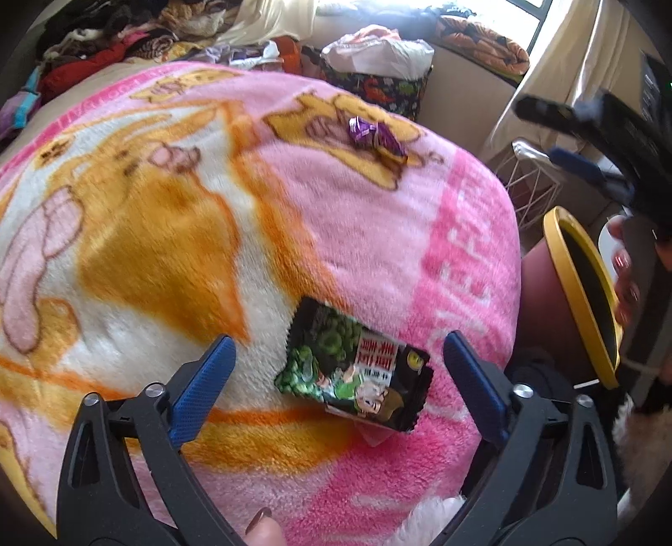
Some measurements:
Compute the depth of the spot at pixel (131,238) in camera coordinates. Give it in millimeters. 129 mm
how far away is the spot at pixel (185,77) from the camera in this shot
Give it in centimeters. 36.2 cm
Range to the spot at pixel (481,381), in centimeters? 7.3 cm
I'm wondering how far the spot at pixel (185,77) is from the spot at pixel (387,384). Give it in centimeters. 61.9 cm
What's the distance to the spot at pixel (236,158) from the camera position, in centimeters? 20.7 cm
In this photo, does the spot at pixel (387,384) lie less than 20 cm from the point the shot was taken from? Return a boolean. true
